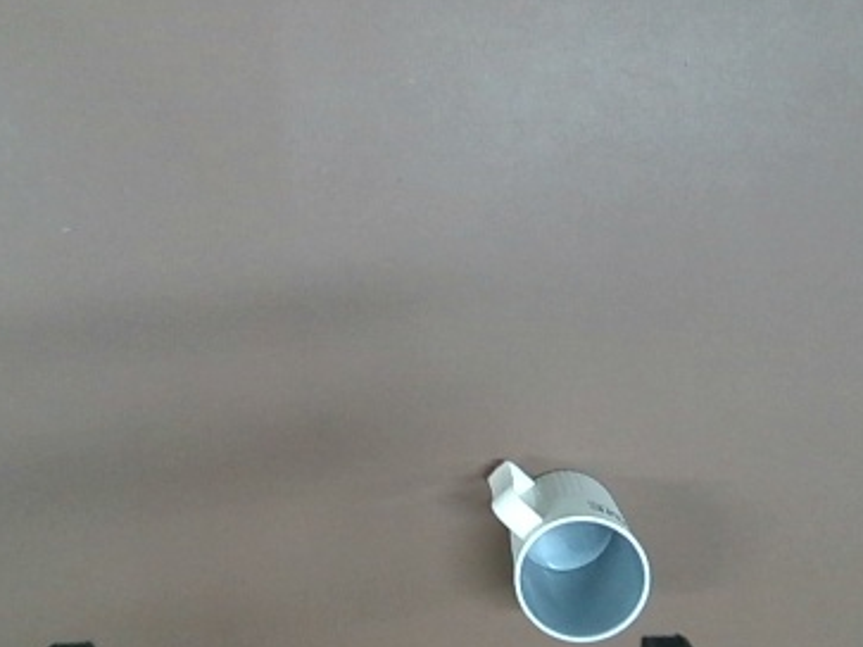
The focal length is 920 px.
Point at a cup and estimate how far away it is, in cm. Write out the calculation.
Position in the image: (578, 557)
Endpoints: (552, 471), (599, 638)
Size in pixels = √((599 − 552)² + (638 − 471)²) = 173 px
True size ≈ 11.4 cm
Distance = focal length × true size ÷ size in pixels = 920 × 11.4 ÷ 173 = 60.6 cm
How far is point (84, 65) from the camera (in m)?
0.610
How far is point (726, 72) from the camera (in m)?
0.602
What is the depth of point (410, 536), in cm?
66.2
